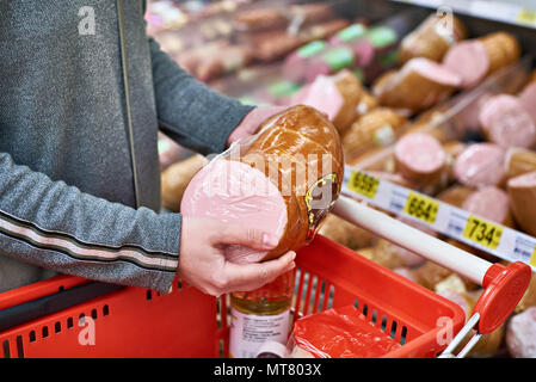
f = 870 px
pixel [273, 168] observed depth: 101.0 cm
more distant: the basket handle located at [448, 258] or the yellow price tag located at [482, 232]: the yellow price tag
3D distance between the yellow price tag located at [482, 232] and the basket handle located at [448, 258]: 26.4 cm
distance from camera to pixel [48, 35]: 102.5 cm
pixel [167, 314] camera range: 116.9 cm
